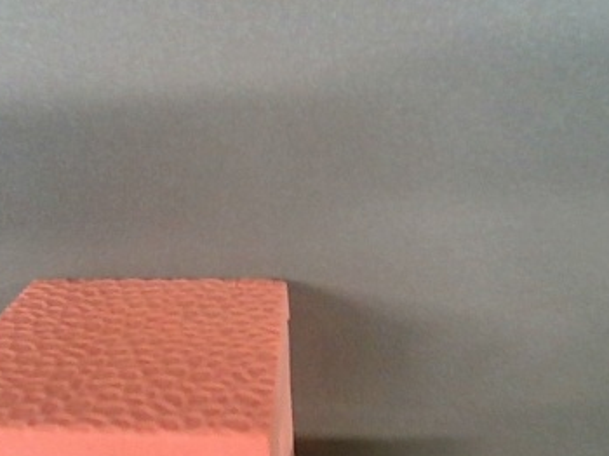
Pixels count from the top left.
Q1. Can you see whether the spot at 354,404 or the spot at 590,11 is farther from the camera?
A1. The spot at 354,404 is the more distant one.

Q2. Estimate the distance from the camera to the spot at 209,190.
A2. 144 mm or so.

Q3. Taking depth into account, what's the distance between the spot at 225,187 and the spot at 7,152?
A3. Somewhere around 49 mm.

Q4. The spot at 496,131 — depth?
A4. About 140 mm from the camera.

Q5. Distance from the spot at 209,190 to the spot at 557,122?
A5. 71 mm or so.

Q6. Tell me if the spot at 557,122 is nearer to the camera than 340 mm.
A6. Yes.

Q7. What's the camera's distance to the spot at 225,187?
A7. Somewhere near 144 mm.

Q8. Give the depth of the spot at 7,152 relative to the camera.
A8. 142 mm from the camera.

